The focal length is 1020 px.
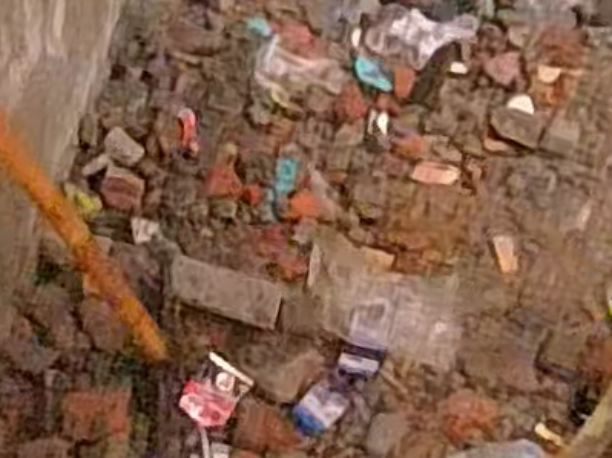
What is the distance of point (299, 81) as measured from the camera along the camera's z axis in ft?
6.96

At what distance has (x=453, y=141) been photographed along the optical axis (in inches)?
82.88

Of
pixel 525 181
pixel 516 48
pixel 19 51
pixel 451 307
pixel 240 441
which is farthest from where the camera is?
pixel 516 48

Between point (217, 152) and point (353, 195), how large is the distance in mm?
278

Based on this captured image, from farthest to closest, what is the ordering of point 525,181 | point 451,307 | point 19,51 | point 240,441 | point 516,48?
point 516,48, point 525,181, point 451,307, point 240,441, point 19,51

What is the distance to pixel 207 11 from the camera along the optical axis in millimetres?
2157

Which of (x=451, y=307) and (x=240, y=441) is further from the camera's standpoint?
(x=451, y=307)

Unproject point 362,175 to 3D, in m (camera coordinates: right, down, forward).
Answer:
(0.108, -0.105, 2.033)

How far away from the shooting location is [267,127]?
2046 millimetres

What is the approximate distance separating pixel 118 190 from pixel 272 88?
412 mm

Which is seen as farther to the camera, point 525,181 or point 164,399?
point 525,181

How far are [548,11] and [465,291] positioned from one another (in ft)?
2.74

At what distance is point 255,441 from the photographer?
163.7cm

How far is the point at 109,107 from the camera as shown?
6.439 ft

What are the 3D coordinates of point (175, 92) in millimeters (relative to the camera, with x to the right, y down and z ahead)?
(-260, -272, 2011)

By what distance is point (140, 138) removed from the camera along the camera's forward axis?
1.93 metres

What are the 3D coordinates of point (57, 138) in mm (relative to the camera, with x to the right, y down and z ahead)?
(-453, -166, 1819)

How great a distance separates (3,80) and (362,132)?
34.52 inches

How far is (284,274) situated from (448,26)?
81.0 centimetres

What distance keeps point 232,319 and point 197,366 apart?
4.47 inches

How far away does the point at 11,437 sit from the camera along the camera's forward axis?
159.0cm

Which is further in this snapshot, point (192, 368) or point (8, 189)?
point (192, 368)

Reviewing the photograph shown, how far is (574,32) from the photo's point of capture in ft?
7.70
